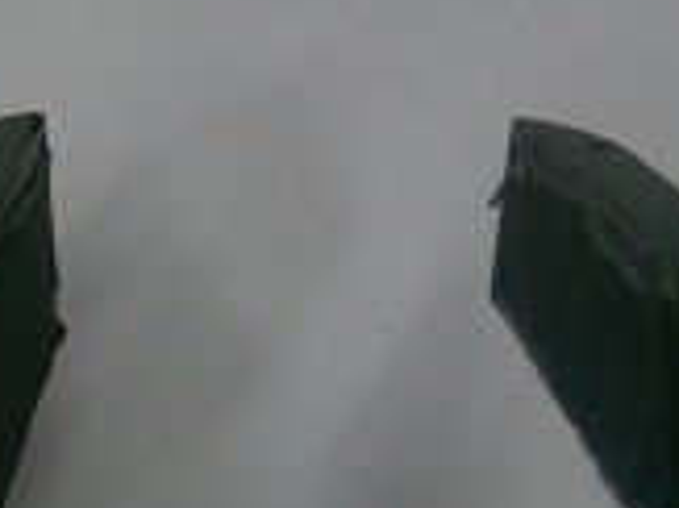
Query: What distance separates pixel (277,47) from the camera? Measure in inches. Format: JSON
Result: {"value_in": 5.6}
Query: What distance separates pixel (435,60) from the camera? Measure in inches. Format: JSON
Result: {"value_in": 6.0}
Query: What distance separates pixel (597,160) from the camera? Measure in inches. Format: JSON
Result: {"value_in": 3.9}
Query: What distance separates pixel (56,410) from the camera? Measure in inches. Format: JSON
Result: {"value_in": 4.8}
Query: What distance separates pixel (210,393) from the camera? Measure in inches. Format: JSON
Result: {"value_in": 5.1}
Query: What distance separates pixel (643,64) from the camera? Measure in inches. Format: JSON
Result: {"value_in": 6.6}
